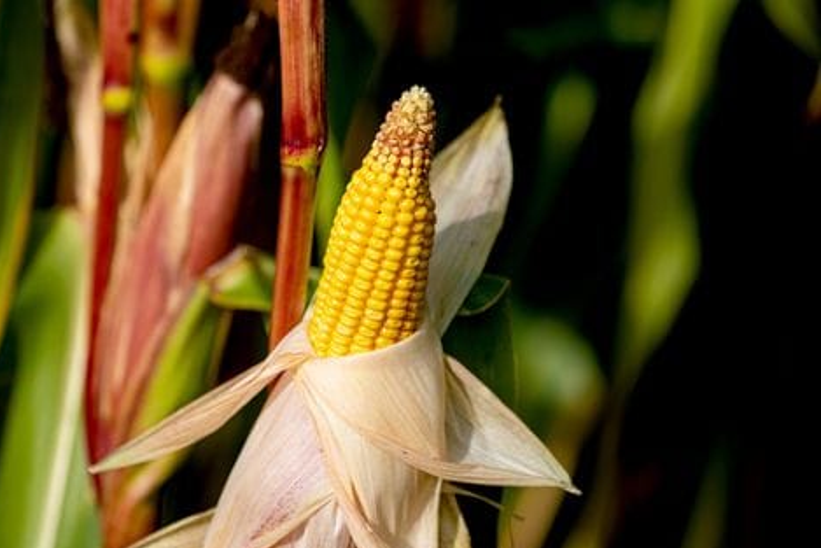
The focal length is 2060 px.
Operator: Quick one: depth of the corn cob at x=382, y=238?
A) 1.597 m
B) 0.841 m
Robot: B) 0.841 m
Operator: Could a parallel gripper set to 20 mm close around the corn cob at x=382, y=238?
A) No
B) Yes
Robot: A) No
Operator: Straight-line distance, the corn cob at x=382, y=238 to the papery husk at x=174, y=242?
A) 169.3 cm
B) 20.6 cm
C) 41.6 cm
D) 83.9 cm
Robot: B) 20.6 cm
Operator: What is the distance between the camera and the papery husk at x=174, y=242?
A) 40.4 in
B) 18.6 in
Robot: A) 40.4 in
